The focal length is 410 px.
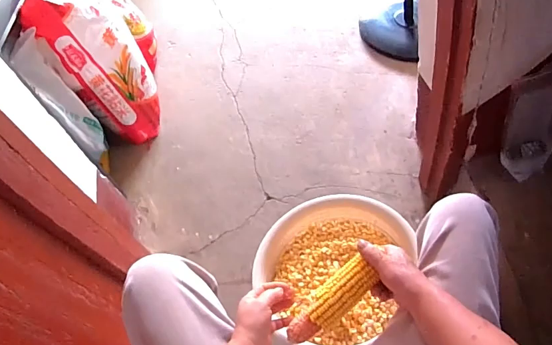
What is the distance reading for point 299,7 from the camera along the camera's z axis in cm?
163.8

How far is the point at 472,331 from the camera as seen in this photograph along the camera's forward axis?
0.41m

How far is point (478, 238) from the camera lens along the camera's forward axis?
0.52 metres

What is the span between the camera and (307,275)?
70.4 cm

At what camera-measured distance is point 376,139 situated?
120.2 centimetres

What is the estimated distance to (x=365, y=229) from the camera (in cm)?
74.8

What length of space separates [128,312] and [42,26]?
799 mm

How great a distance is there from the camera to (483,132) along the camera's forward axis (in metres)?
0.82

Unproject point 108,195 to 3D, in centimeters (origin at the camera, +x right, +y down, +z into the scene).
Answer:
(-44.4, 6.1, 102.2)

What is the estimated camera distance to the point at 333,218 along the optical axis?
0.77 metres

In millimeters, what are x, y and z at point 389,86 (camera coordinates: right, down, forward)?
(382, -281, 1298)

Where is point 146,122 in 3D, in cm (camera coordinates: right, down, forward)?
(-42.6, -16.9, 130.1)

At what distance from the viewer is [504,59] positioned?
0.64m
